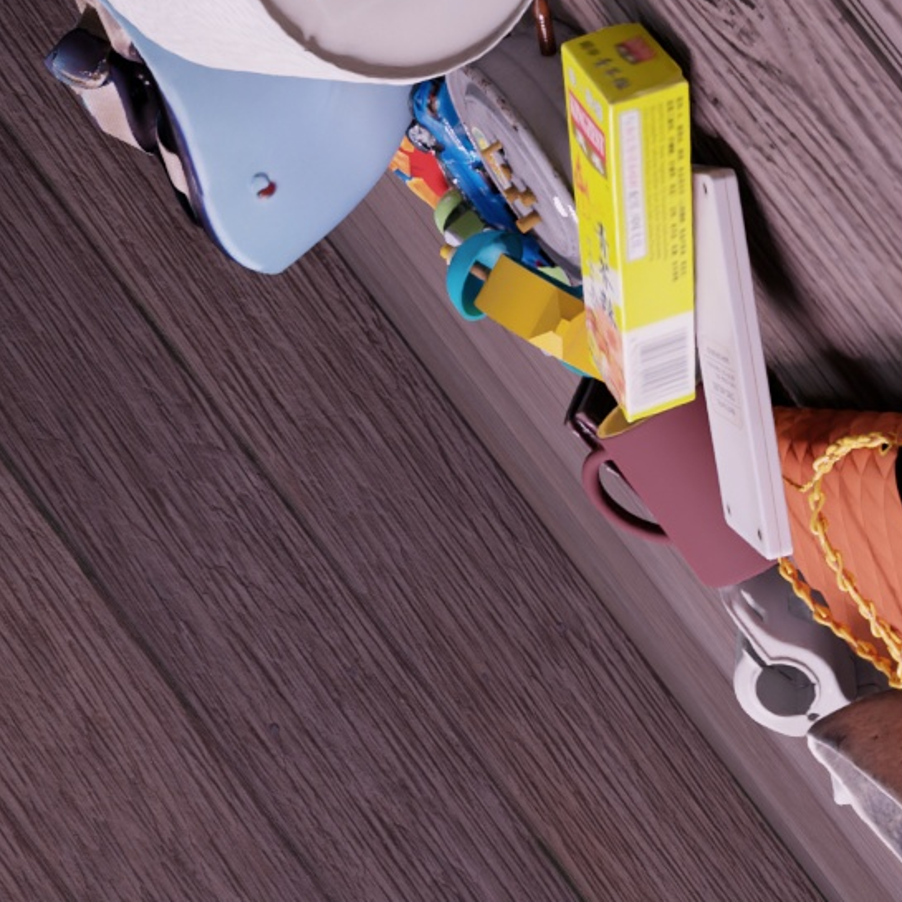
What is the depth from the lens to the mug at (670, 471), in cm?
67.6
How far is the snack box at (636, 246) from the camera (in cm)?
53.3
